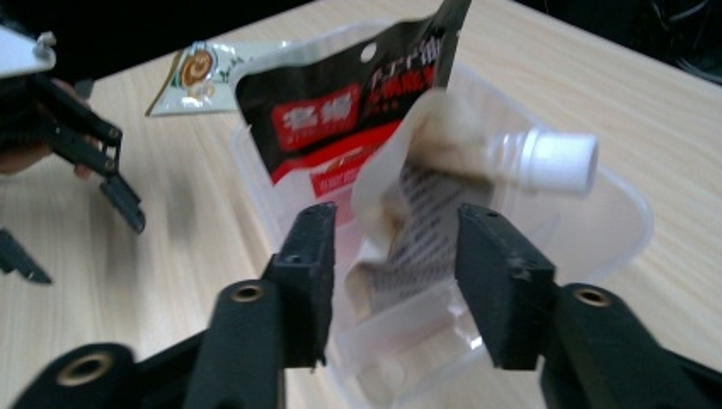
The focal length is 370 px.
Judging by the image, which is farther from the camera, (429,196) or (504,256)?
(429,196)

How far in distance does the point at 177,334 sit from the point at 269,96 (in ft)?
0.558

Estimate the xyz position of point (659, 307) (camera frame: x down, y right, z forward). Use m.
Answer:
(0.059, 0.171, 0.210)

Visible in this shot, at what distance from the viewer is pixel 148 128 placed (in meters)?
0.383

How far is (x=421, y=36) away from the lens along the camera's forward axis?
175 mm

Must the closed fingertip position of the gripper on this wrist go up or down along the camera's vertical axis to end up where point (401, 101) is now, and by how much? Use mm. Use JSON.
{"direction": "up", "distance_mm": 61}

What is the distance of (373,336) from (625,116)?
0.290 m

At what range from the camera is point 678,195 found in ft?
0.841

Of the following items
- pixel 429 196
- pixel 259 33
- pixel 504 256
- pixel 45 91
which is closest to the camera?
pixel 504 256

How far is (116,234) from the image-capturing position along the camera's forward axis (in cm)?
29.5

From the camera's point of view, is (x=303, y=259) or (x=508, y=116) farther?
(x=508, y=116)

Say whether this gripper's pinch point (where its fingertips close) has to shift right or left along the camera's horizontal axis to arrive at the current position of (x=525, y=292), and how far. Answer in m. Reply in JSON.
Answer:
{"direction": "right", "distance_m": 0.022}

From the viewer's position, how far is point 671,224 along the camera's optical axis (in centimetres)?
24.3

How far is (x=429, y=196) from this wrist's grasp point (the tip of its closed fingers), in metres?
0.029

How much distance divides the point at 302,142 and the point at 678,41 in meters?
1.615

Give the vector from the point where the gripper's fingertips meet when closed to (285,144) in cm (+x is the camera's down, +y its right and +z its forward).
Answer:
(-3.6, -4.5, 6.5)

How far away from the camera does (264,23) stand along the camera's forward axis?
1.673 ft

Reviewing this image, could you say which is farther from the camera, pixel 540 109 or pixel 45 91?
pixel 540 109

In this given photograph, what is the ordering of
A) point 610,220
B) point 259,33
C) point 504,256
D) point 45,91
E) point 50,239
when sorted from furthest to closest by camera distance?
1. point 259,33
2. point 50,239
3. point 45,91
4. point 610,220
5. point 504,256

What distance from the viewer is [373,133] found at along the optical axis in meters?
0.201

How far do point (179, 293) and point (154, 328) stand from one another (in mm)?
26

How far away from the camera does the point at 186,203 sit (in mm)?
308

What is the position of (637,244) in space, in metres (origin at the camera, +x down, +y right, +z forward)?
(0.015, 0.104, 0.137)

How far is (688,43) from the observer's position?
1.274 meters

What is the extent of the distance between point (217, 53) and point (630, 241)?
0.438 meters

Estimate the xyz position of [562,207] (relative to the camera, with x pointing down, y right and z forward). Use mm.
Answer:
(1, 103, 188)

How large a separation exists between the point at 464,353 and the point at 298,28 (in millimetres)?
446
